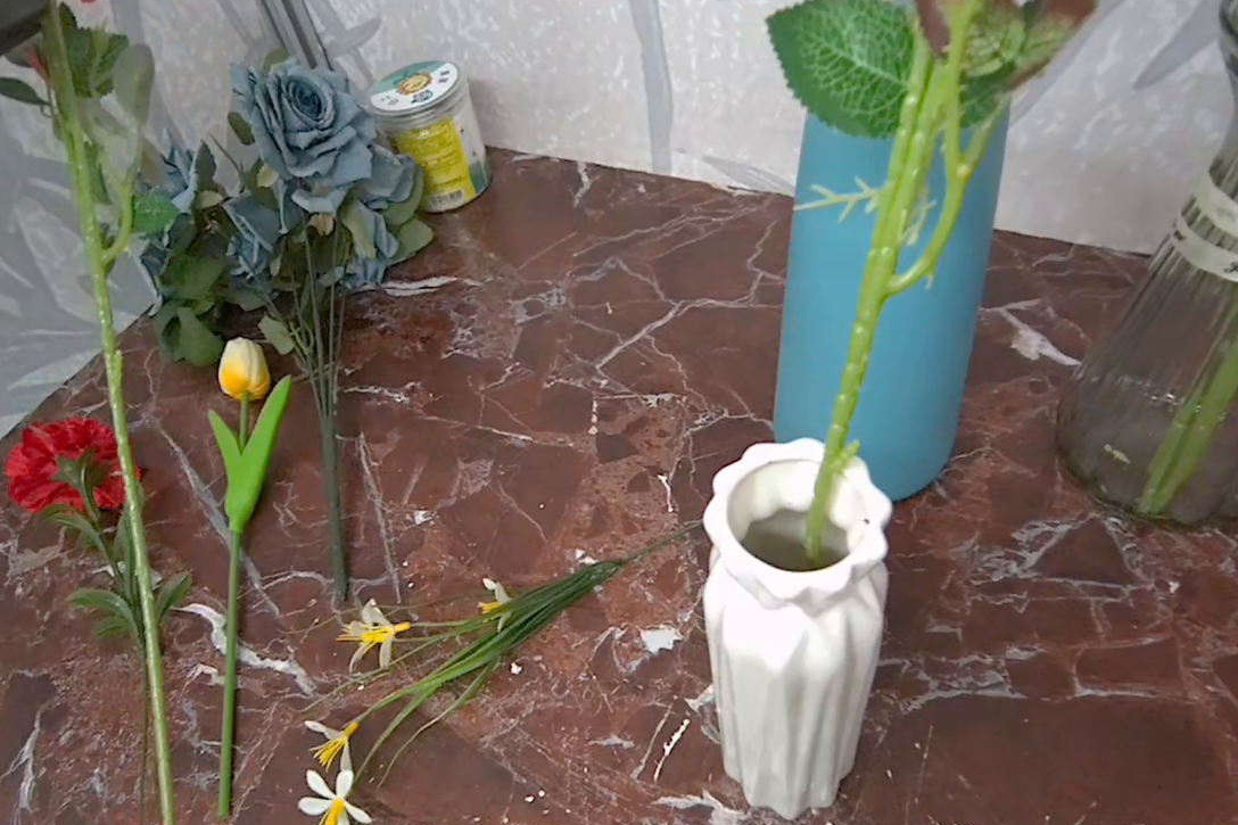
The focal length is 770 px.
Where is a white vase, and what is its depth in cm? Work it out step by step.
Pixel: (792, 627)
Edge pixels: (706, 621), (881, 632)
Span in pixels = √((881 - 706)² + (632 - 621)²) = 175 px
True span ≈ 5.3 cm
Distance = focal length · true span / span in pixels = 770 · 5.3 / 175 = 23.3 cm
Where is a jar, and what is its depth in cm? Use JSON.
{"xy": [421, 97], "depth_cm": 62.3}
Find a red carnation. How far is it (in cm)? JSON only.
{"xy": [80, 438], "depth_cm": 50.3}
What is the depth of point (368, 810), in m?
0.380
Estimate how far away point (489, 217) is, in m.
0.666
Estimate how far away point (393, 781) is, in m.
0.387
